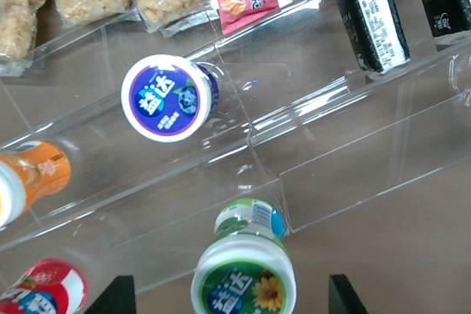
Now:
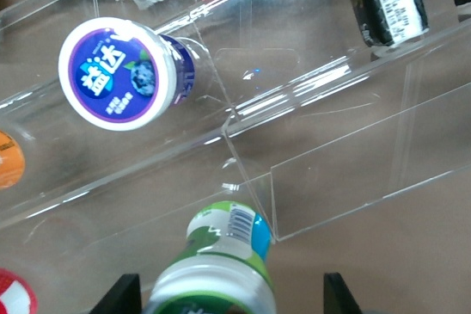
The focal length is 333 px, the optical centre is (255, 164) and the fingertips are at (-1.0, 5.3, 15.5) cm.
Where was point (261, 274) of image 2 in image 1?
[283, 250]
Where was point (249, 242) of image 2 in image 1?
[270, 228]
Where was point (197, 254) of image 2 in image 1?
[232, 235]
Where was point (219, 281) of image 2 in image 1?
[253, 251]
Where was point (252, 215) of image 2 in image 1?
[269, 209]
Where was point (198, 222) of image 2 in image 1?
[226, 215]
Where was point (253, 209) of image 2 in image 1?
[270, 204]
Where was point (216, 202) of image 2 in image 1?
[239, 199]
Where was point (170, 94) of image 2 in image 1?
[207, 112]
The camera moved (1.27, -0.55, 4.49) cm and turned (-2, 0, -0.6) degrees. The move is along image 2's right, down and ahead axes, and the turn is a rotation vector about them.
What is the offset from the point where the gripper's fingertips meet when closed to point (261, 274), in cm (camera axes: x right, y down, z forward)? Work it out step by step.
Match in image 1: (283, 250)
Lens distortion: small
With the camera's turn undone = (283, 250) rotated by (2, 0, 0.6) degrees = (282, 238)
Parallax in y = 238 − 274 = -36 px
Pixels from centre = 238 − 164 = 74 px
Depth = (focal length × move down − pixels from centre × move ahead) ÷ parallax = (333 × (-0.55) − 74 × 4.49) ÷ (-36) = (-183.15 − 332.26) ÷ (-36) = -515.41 ÷ (-36) = 14.3 cm
Right of the camera = (x − centre x) × depth ÷ focal length = (261 − 255) × 14.3 ÷ 333 = 0.3 cm
Down from the camera = (y − centre y) × depth ÷ focal length = (274 − 164) × 14.3 ÷ 333 = 4.7 cm
From the fingertips = (right, down, depth) − fingertips = (0.3, 4.7, 14.3) − (-1.0, 5.3, 15.5) = (1.3, -0.6, -1.2) cm
Between the fingers? yes
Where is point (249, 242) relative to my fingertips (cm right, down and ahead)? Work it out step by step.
Match in image 1: (270, 228)
Lens distortion: small
With the camera's turn undone = (270, 228) rotated by (2, 0, 0.6) degrees = (269, 216)
Parallax in y = 216 − 242 = -26 px
Pixels from centre = 216 − 164 = 52 px
Depth = (focal length × move down − pixels from centre × move ahead) ÷ parallax = (333 × (-0.55) − 52 × 4.49) ÷ (-26) = (-183.15 − 233.48) ÷ (-26) = -416.63 ÷ (-26) = 16.0 cm
Right of the camera = (x − centre x) × depth ÷ focal length = (249 − 255) × 16.0 ÷ 333 = -0.3 cm
Down from the camera = (y − centre y) × depth ÷ focal length = (242 − 164) × 16.0 ÷ 333 = 3.7 cm
From the fingertips = (right, down, depth) − fingertips = (-0.3, 3.7, 16.0) − (-1.0, 5.3, 15.5) = (0.7, -1.6, 0.5) cm
Between the fingers? maybe
